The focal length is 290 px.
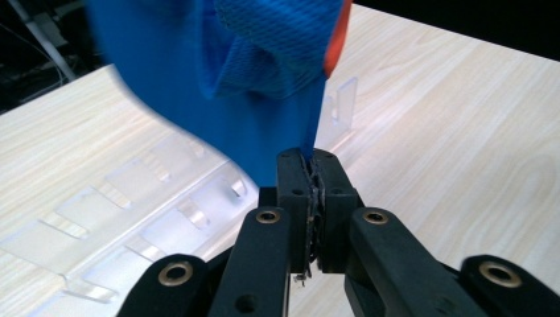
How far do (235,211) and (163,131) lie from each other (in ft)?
0.540

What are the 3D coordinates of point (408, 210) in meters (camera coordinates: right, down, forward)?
(0.111, 0.045, 0.247)

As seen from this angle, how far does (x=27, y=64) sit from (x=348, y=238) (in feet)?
6.388

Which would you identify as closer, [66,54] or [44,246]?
[44,246]

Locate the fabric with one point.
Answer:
[218,86]

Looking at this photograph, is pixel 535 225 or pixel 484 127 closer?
pixel 535 225

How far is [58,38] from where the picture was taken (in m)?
1.322

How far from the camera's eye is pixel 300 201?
8.1cm

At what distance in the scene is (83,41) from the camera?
102.3 centimetres

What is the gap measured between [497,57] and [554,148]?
157 mm

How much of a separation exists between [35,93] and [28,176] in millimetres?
1611

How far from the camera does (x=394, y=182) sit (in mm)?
266

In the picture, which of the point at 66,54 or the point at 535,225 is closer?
the point at 535,225

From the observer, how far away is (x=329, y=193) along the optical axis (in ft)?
0.265

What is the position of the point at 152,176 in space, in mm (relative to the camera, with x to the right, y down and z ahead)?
(-109, 15, 245)

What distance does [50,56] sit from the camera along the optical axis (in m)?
1.337

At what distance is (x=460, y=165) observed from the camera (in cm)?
27.0

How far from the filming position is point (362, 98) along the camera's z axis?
34.5 centimetres
